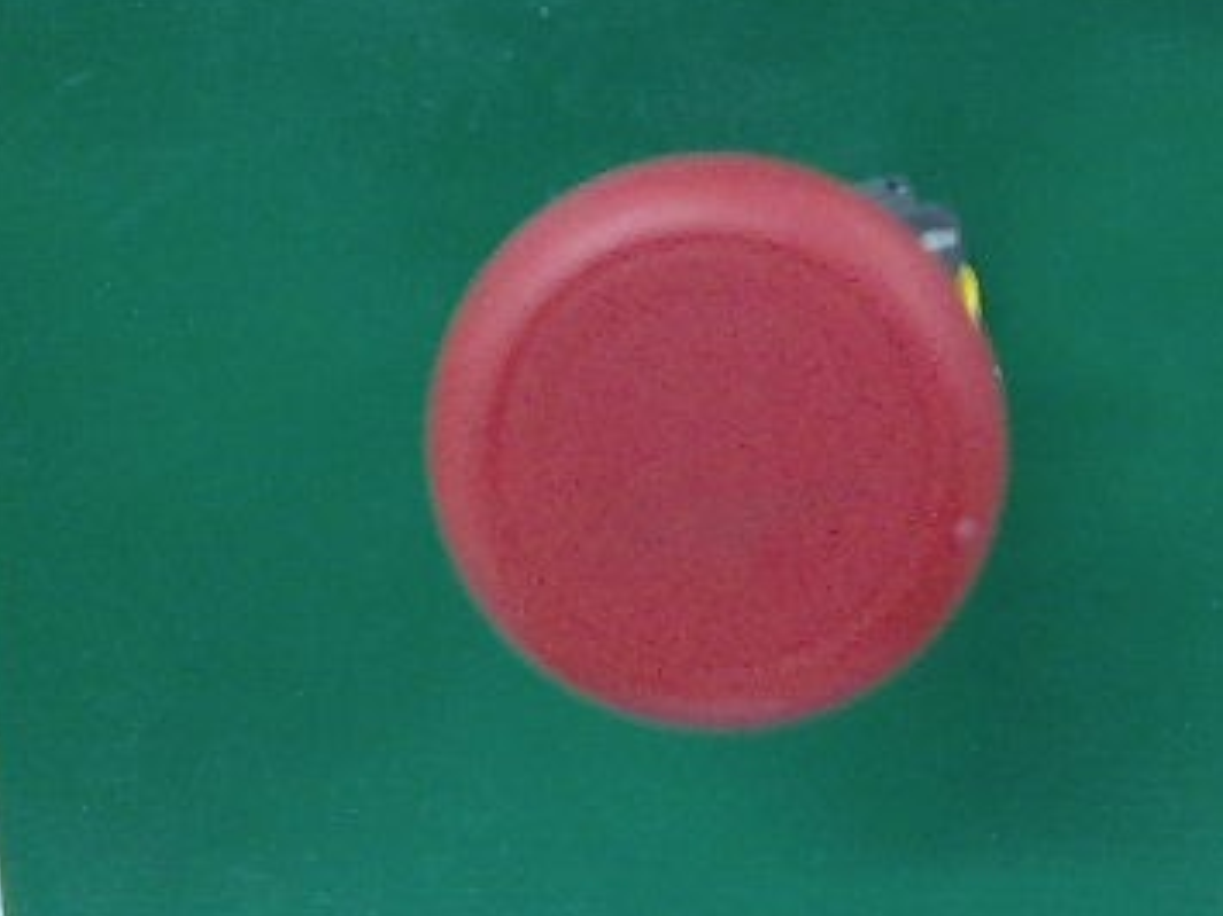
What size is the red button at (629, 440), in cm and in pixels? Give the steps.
Physical size ≈ 5.0 cm
Edges: (428, 440), (1004, 440)
Size in the image = 1004 - 428 = 576 px
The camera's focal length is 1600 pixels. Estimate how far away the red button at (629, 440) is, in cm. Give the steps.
Distance from the camera = focal length × physical size / size in the image = 1600 × 5.0 / 576 = 13.9 cm
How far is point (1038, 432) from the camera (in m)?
0.175
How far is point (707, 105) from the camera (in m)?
0.171
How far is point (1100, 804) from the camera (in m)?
0.181
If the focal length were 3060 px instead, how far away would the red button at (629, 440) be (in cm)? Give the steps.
Distance from the camera = focal length × physical size / size in the image = 3060 × 5.0 / 576 = 26.6 cm
